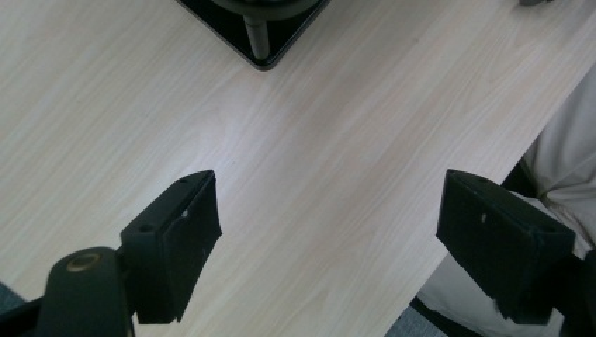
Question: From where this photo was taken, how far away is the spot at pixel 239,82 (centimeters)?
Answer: Approx. 28.1 centimeters.

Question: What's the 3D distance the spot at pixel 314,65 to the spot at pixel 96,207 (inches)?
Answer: Approx. 9.3 inches.

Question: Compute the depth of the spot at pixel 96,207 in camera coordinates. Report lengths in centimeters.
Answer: Approx. 27.2 centimeters.

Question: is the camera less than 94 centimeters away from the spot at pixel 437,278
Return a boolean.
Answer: True

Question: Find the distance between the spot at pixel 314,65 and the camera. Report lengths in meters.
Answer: Approx. 0.284 meters.

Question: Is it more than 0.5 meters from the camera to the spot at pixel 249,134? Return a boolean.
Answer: False

